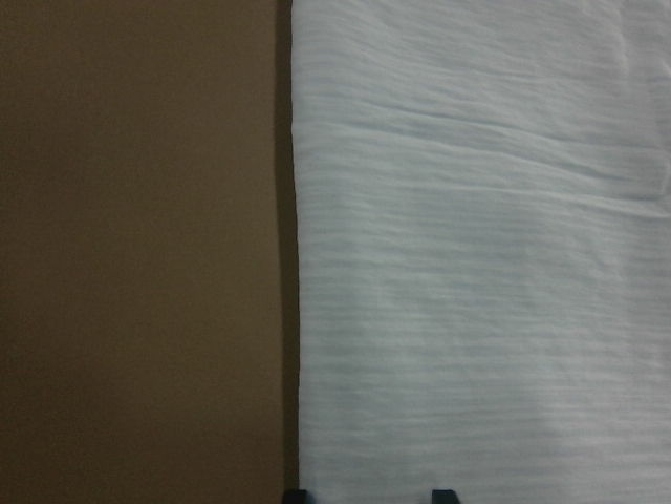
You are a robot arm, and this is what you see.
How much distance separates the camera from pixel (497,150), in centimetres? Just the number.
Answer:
19.6
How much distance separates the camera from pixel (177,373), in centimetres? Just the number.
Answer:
15.5
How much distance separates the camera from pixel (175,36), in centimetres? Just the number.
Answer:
18.2
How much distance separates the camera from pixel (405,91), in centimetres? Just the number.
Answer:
19.3
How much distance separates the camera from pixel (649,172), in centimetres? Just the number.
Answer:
21.2
